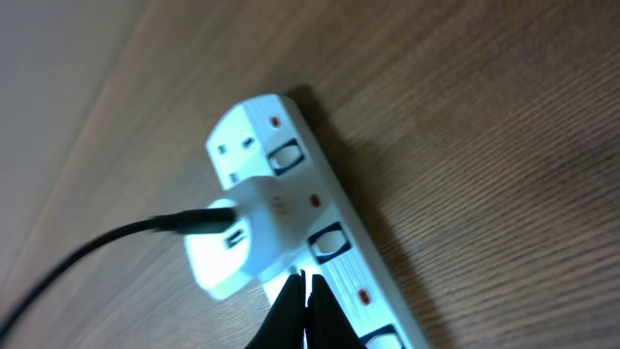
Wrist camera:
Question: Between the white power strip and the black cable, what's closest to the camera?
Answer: the black cable

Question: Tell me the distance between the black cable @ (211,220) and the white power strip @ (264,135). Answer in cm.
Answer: 6.9 cm

